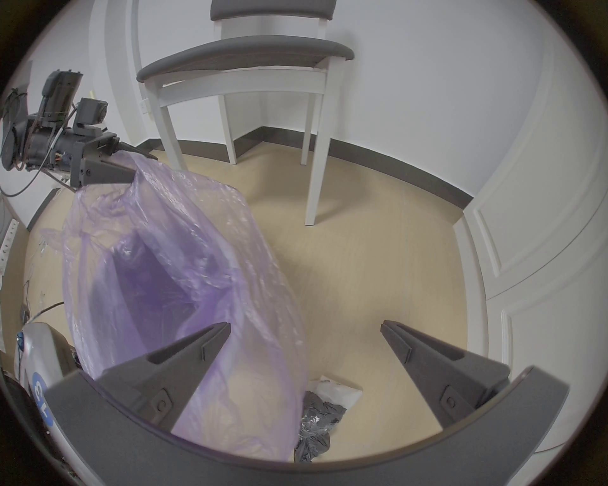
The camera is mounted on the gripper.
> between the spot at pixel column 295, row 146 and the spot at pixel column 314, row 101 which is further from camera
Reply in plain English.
That's the spot at pixel column 295, row 146.
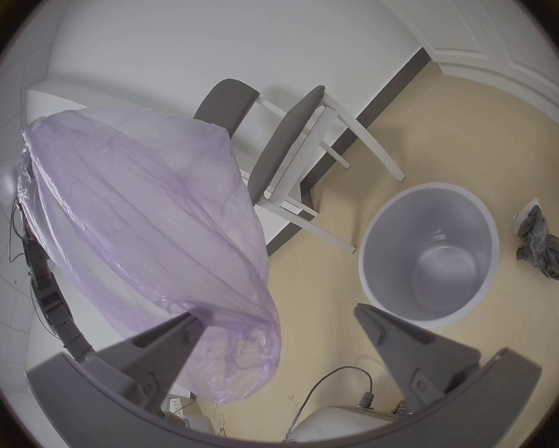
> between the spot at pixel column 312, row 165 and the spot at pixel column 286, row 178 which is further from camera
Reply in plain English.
That's the spot at pixel column 312, row 165.
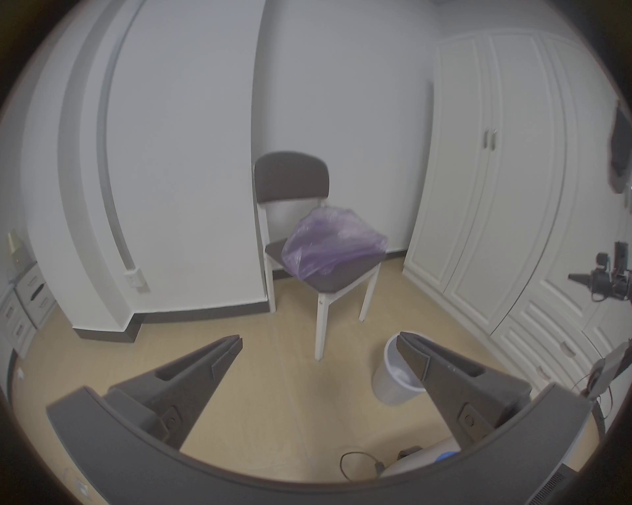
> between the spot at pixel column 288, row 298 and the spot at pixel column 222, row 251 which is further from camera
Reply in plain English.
That's the spot at pixel column 288, row 298.
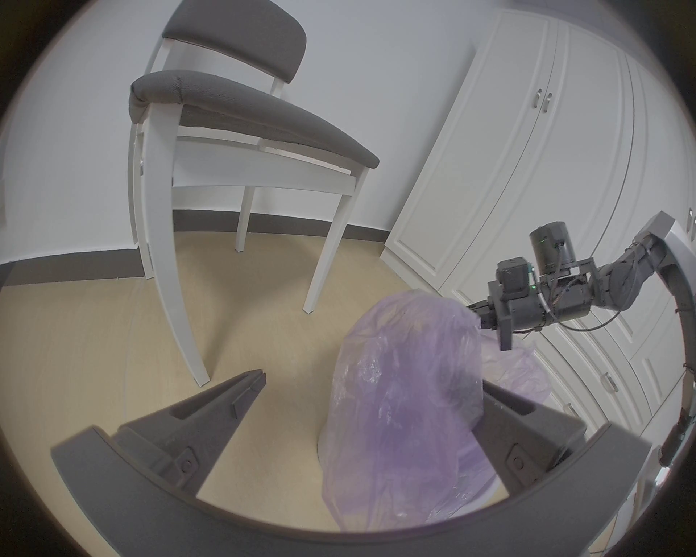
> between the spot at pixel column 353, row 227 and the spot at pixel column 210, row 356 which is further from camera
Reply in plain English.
That's the spot at pixel column 353, row 227.
